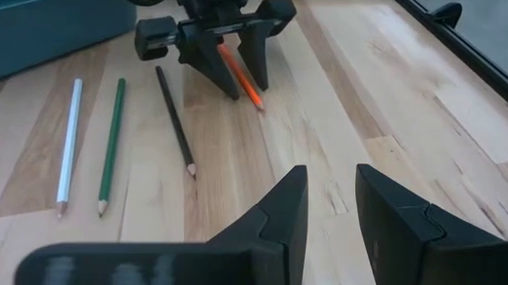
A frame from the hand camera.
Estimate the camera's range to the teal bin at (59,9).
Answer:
Depth: 33.8 centimetres.
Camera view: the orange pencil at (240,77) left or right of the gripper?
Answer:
Should be left.
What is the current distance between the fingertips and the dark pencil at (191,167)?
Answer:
I estimate 20.2 centimetres.
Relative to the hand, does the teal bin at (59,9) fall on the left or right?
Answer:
Going by the photo, left.
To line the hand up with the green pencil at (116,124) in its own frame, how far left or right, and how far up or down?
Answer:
You'd move 19.1 centimetres left and 5.4 centimetres down.
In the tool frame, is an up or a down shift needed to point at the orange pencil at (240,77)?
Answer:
The gripper should go down.
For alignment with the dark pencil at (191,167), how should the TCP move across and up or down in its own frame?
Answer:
Move the gripper 10.9 centimetres left and 8.0 centimetres down.
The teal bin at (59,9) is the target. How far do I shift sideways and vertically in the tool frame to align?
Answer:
To center the teal bin at (59,9) on the tool axis, the gripper moves 27.3 centimetres left and 5.1 centimetres up.
